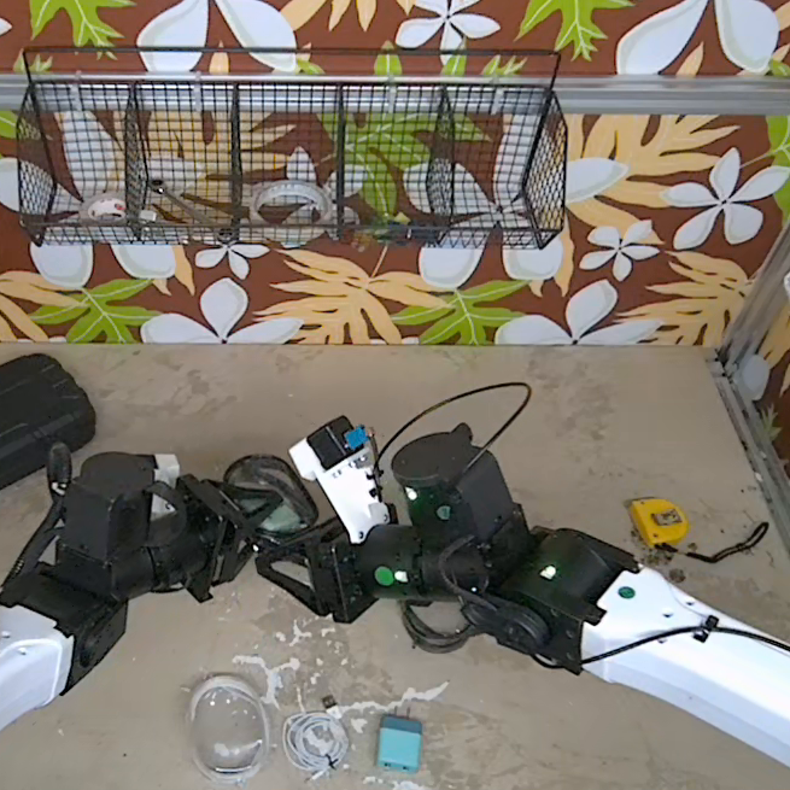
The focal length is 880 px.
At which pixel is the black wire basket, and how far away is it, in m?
(138, 148), 0.985 m
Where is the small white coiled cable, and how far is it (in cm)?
(319, 742), 89.1 cm
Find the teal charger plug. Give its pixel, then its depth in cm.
(401, 742), 87.3 cm
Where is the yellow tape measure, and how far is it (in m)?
(660, 524), 1.031 m
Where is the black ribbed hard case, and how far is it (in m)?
(30, 409), 1.098 m
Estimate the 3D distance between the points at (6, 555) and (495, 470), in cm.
65.3
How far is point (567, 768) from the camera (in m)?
0.878
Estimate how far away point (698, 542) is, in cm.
104.4
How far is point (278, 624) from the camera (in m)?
0.976
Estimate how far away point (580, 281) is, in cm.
118.6
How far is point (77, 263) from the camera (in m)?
1.161
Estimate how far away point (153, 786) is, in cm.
86.3
